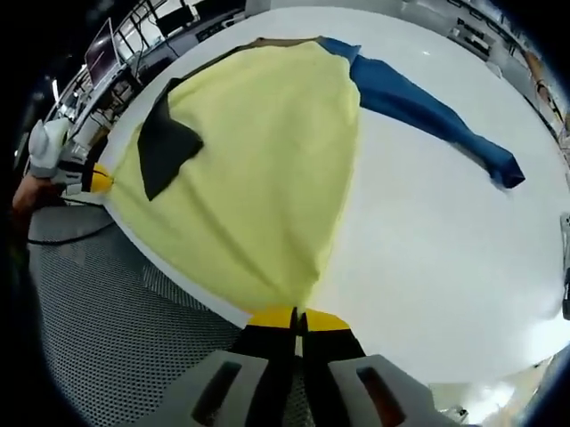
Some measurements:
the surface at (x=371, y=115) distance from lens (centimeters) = 16
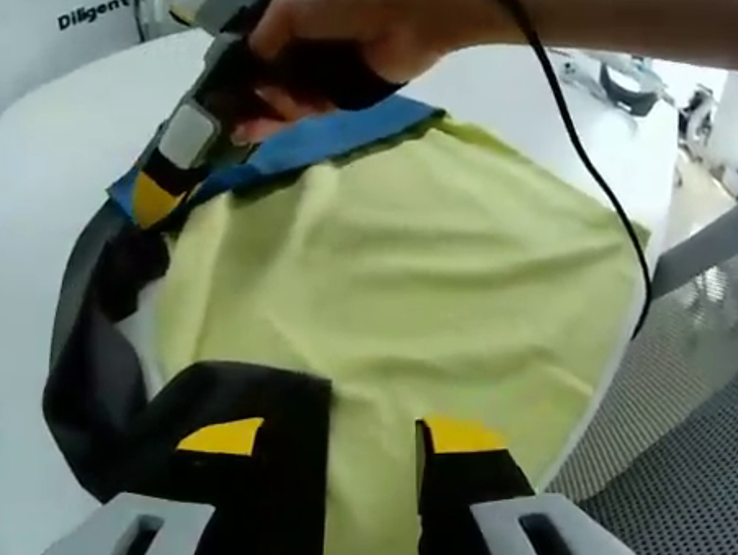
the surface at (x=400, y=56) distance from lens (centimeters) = 13
